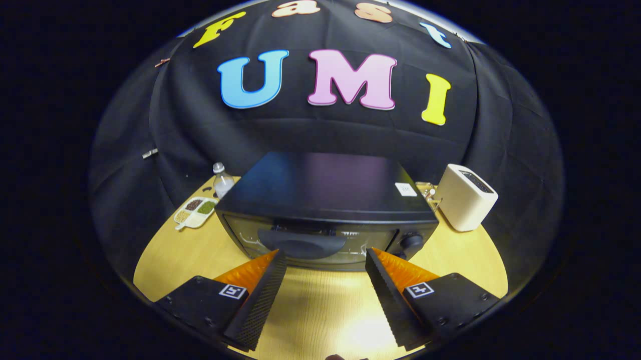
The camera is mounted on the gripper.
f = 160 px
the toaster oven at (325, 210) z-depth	19.6 centimeters.
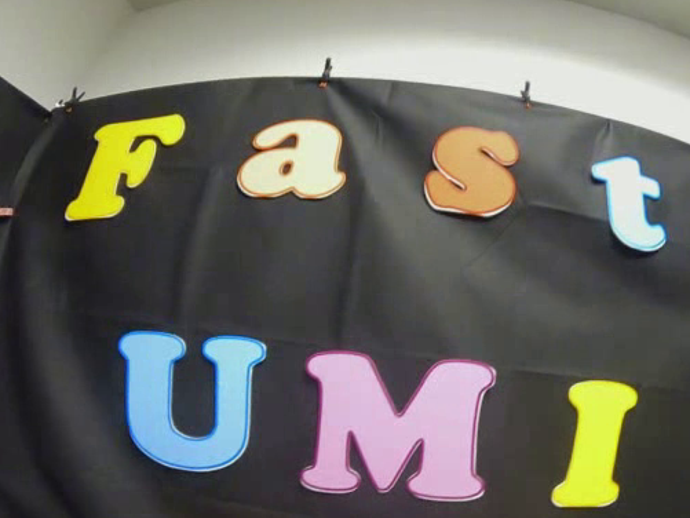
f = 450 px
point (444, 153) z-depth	93.7 centimeters.
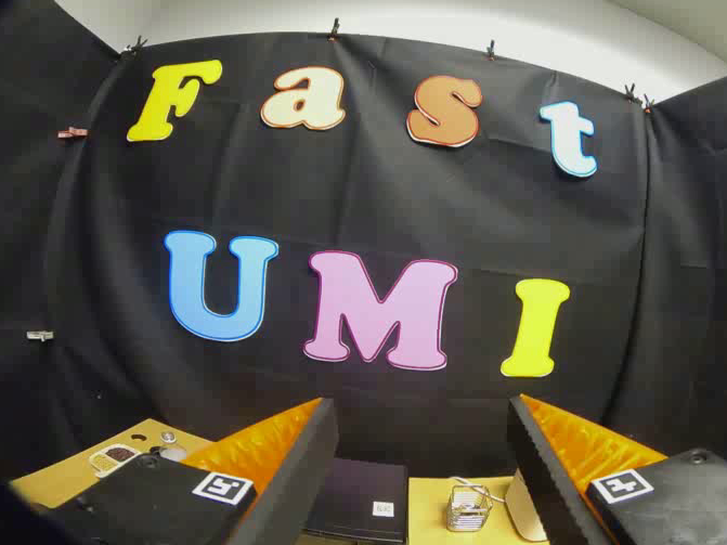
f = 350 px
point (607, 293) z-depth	79.4 centimeters.
